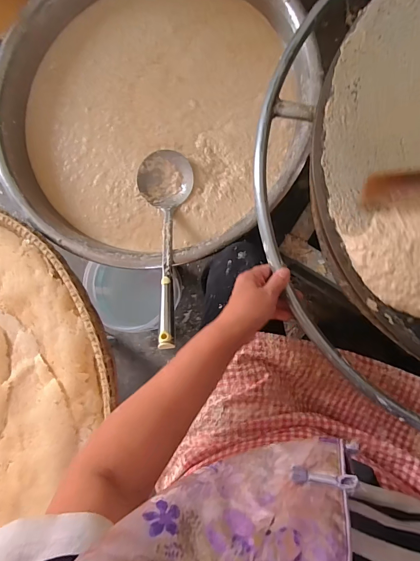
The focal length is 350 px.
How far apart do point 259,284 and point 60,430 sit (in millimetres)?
437

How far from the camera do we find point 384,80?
41.8cm

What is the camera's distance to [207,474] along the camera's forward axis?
0.252 metres

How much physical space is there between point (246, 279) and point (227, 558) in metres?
0.287

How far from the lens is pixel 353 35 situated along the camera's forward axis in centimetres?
42.5

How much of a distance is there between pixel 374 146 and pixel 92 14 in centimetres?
61.5

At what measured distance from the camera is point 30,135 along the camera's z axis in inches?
27.39

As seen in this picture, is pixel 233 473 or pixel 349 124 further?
pixel 349 124

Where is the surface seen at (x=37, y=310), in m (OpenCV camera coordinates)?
(-0.305, 0.053, 0.611)

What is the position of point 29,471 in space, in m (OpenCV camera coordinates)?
(-0.317, 0.336, 0.603)

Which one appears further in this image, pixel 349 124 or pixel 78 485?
pixel 349 124

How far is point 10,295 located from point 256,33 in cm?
66.5

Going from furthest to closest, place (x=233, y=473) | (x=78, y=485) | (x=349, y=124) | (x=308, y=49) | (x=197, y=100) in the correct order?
1. (x=197, y=100)
2. (x=308, y=49)
3. (x=349, y=124)
4. (x=78, y=485)
5. (x=233, y=473)

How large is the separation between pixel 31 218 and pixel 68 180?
0.383 feet

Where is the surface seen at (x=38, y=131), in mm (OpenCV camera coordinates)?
(-343, -298, 695)

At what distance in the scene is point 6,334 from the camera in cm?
62.3

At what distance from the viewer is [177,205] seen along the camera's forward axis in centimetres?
66.8

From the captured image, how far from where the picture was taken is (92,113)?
27.52 inches

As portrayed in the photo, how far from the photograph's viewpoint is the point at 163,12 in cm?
68.7

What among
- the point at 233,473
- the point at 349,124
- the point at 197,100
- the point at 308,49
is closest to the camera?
the point at 233,473

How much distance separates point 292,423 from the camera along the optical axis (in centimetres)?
45.7

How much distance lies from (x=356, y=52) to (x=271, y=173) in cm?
24.9

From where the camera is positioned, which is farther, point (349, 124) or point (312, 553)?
point (349, 124)
